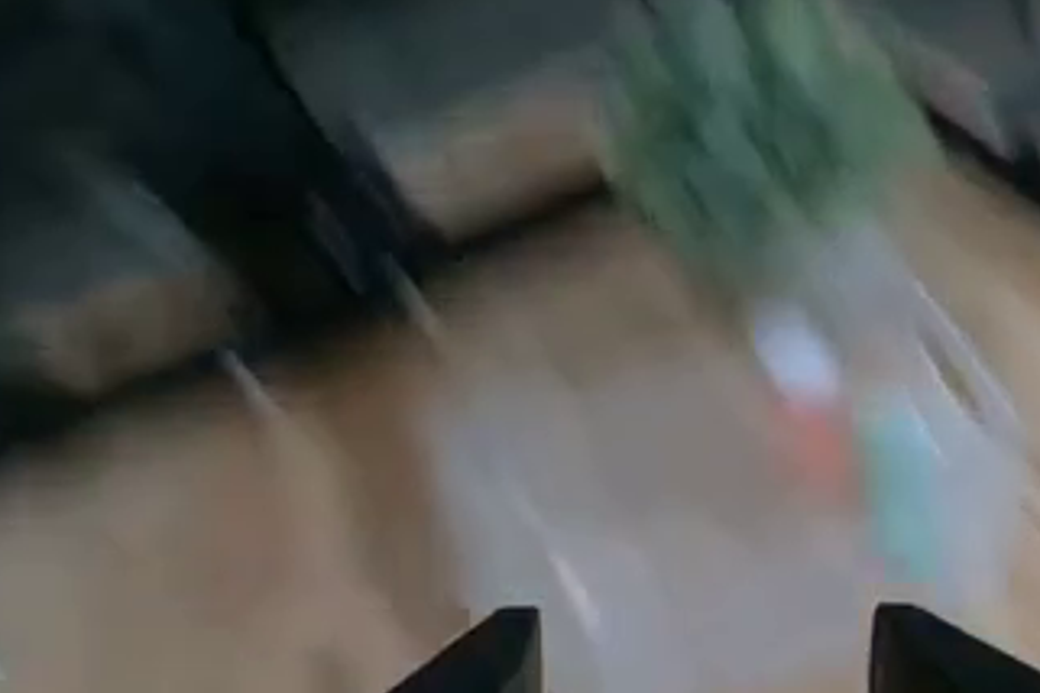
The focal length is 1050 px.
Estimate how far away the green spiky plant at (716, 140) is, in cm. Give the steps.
Real size ≈ 12.7 cm
Edges: (635, 207), (857, 24)
Size in pixels = √((857 − 635)² + (207 − 24)²) = 288 px
Depth = focal length × real size ÷ size in pixels = 1050 × 12.7 ÷ 288 = 46.3 cm
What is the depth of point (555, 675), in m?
0.42
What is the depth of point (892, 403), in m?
0.47
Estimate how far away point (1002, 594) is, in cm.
39.3
